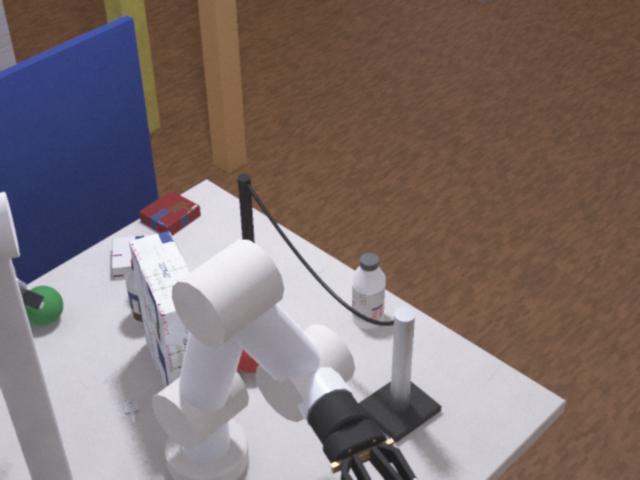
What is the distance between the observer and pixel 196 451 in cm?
144.6

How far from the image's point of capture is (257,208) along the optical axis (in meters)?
2.92

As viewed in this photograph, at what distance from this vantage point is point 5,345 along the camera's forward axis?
40.74 inches

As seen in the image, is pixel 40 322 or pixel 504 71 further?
pixel 504 71

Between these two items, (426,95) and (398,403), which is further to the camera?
(426,95)

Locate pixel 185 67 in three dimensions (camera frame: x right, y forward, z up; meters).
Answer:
(-0.458, 3.514, 0.588)

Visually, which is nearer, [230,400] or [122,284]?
[230,400]

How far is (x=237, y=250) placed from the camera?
47.77 inches

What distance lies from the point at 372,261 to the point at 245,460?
37.6 cm

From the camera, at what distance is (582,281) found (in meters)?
2.68

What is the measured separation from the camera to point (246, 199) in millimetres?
1658

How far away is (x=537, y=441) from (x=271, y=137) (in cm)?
134.4

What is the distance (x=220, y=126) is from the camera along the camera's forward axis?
2952 millimetres

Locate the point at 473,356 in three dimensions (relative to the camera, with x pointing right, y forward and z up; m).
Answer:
(0.247, 1.661, -0.188)

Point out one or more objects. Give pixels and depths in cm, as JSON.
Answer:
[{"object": "bottle", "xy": [368, 291], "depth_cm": 165.5}, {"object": "ball", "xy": [49, 308], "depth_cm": 168.5}]

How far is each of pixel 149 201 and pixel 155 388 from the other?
2.261ft

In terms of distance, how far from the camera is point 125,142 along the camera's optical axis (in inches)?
82.15

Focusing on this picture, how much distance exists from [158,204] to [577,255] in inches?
50.95
